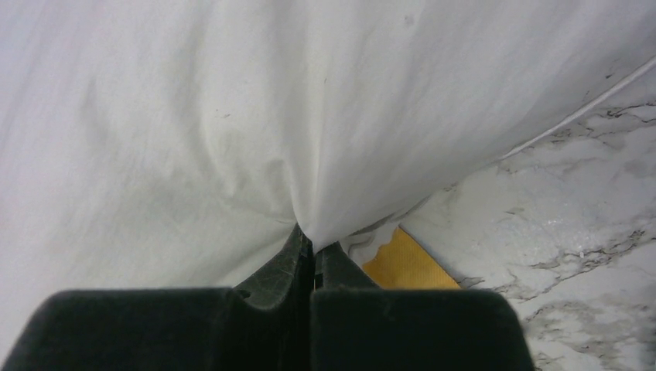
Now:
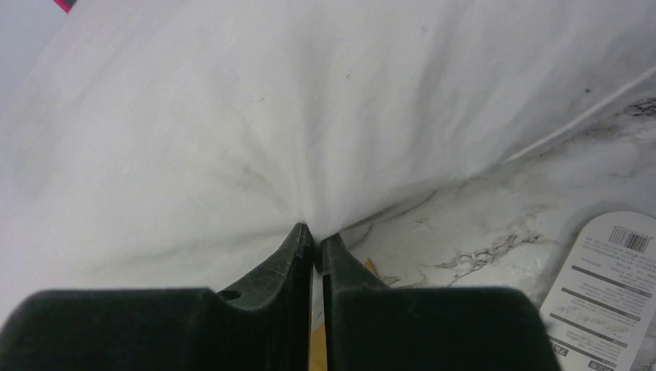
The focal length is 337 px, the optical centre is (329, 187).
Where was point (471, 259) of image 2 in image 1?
[579, 258]
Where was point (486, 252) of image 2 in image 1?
[599, 250]
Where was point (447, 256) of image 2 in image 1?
[546, 254]
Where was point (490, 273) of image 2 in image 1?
[603, 277]
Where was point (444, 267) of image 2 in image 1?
[542, 268]
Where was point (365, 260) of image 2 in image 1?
[439, 257]
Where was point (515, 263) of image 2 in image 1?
[640, 266]
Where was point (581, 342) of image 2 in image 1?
out of view
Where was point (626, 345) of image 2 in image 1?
out of view
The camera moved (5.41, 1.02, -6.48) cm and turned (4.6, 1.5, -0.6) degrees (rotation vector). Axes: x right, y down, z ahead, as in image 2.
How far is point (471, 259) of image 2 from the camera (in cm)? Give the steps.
Match in image 1: (579, 258)
Lens distortion: small
Corrected for the turn = (579, 258) rotated by (-4.6, -1.5, 0.6) degrees = (570, 288)
Shift in x = 570 - 471 = 99 px
Pixels from centre = 570 - 329 = 241 px
Depth = (focal length * move right - pixels from centre * move ahead) / shift = (337 * 5.41 - 241 * (-6.48)) / 99 = (1823.17 - (-1561.68)) / 99 = 3384.85 / 99 = 34.2 cm
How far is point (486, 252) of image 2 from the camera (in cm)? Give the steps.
Match in image 1: (599, 250)
Lens distortion: small
Corrected for the turn = (599, 250) rotated by (-4.6, -1.5, 0.6) degrees = (589, 280)
Shift in x = 589 - 486 = 103 px
Pixels from centre = 589 - 329 = 260 px
Depth = (focal length * move right - pixels from centre * move ahead) / shift = (337 * 5.41 - 260 * (-6.48)) / 103 = (1823.17 - (-1684.8)) / 103 = 3507.97 / 103 = 34.1 cm
